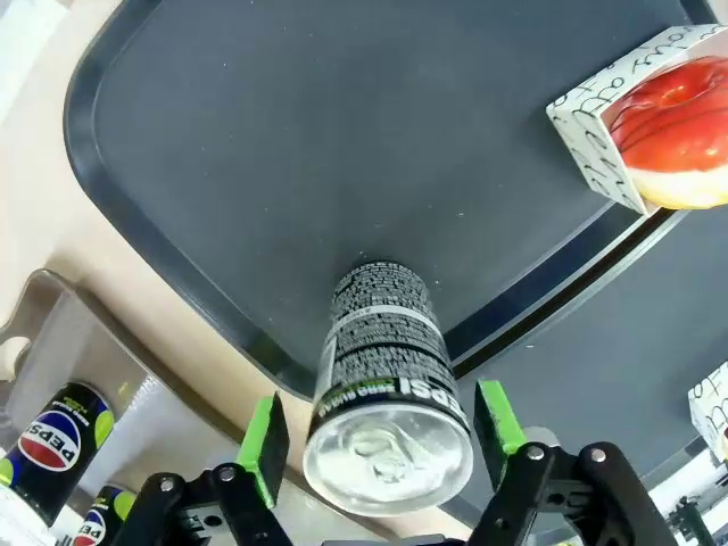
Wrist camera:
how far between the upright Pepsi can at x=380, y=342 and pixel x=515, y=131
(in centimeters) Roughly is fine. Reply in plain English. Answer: Straight line: 12 centimetres.
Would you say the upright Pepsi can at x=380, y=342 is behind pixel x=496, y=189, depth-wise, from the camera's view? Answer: no
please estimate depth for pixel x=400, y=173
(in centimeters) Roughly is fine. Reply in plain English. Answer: Approximately 19 centimetres.
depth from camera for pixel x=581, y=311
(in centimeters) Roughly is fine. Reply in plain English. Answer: About 22 centimetres.
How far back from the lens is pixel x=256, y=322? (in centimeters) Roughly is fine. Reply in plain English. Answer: Roughly 23 centimetres.
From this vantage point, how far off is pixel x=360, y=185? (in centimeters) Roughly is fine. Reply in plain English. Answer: Roughly 20 centimetres.
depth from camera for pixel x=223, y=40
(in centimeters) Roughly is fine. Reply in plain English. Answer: Looks like 17 centimetres.
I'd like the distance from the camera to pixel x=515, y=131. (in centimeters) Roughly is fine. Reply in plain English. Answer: Approximately 18 centimetres.
